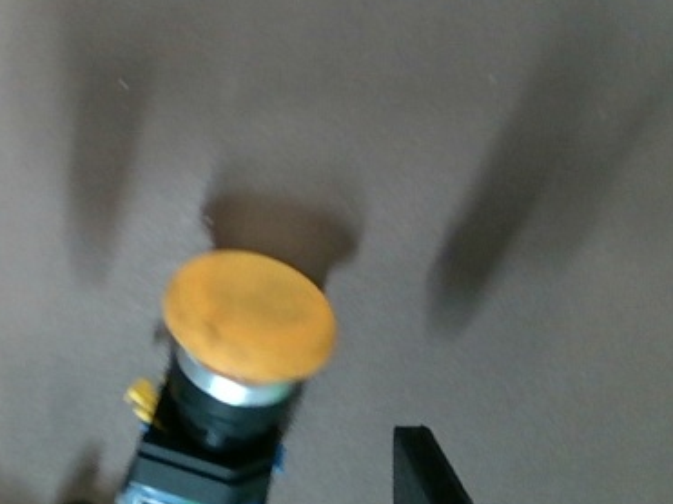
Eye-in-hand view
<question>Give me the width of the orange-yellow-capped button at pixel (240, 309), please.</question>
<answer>I'd estimate 1.5 inches.</answer>
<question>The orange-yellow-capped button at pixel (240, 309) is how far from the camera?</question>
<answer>Roughly 6.0 inches from the viewpoint.</answer>
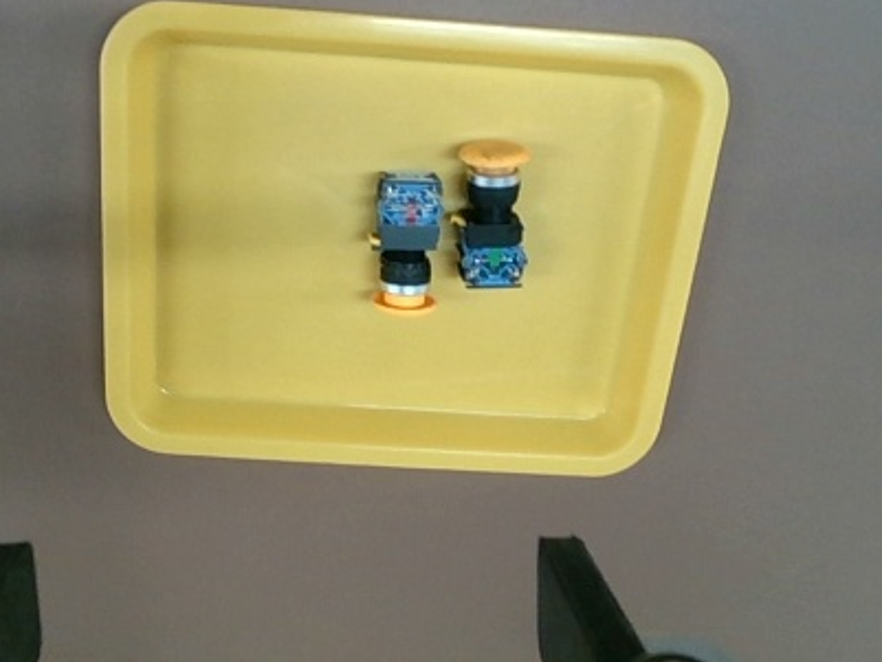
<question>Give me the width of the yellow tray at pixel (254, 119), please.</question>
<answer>I'd estimate 13.1 inches.</answer>
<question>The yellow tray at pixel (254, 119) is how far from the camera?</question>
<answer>Roughly 19.0 inches from the viewpoint.</answer>
